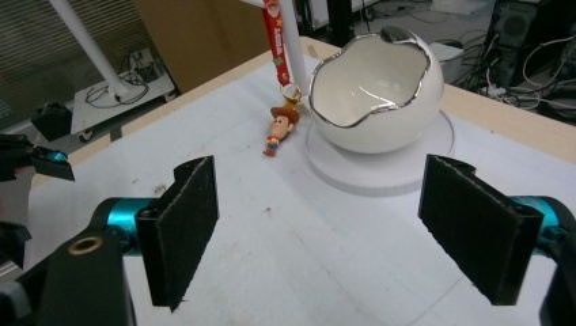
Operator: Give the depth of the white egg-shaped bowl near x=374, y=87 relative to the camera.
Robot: 34.8 cm
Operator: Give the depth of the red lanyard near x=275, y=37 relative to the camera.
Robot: 36.9 cm
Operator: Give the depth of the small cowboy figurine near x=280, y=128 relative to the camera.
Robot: 38.1 cm
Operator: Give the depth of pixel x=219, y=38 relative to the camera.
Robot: 181.6 cm
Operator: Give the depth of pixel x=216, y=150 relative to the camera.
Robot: 41.3 cm
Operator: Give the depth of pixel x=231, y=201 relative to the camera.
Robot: 33.7 cm
